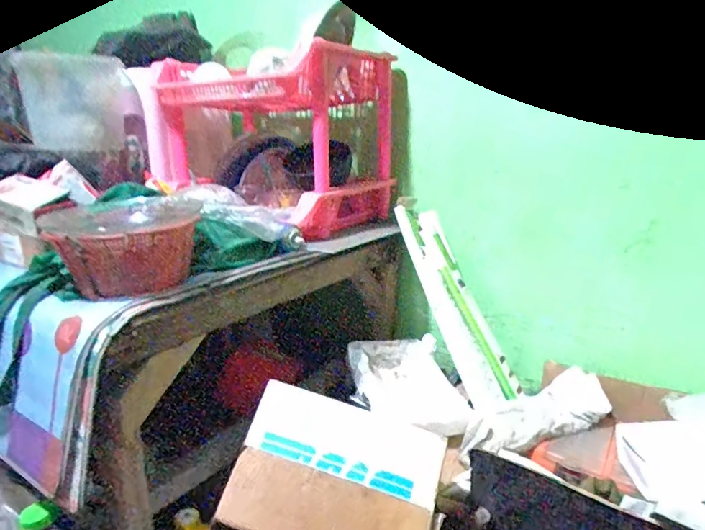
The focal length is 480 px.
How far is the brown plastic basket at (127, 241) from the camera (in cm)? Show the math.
Edge pixels: (39, 234), (199, 214)
Physical size ≈ 23.7 cm
Apparent size = √((199 - 39)² + (234 - 214)²) = 161 px
Depth = focal length × physical size / apparent size = 480 × 23.7 / 161 = 70.7 cm
